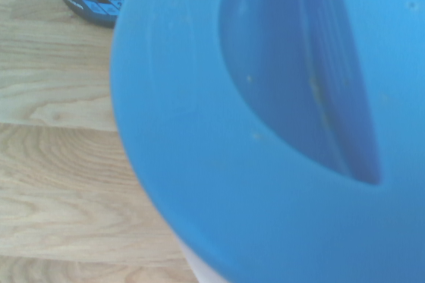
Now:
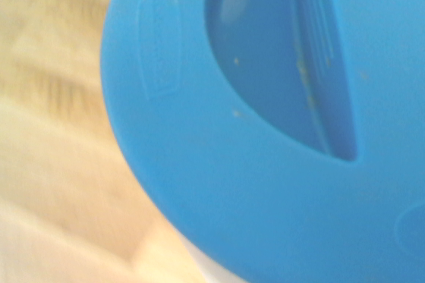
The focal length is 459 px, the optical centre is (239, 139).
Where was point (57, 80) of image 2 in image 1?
out of view
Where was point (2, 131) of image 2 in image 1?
out of view
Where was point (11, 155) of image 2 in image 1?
out of view
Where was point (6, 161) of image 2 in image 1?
out of view
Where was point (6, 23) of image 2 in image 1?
out of view
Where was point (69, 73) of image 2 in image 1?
[44, 266]
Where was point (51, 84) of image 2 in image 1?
out of view
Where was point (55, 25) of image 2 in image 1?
out of view
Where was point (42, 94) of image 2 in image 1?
out of view
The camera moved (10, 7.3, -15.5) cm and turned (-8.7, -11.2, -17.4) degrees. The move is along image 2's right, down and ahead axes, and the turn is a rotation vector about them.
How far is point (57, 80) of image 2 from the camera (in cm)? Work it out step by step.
Match in image 1: out of view, so can't triangulate
Depth ≈ 48.6 cm
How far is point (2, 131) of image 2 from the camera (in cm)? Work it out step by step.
Match in image 1: out of view, so can't triangulate
Depth ≈ 47.4 cm
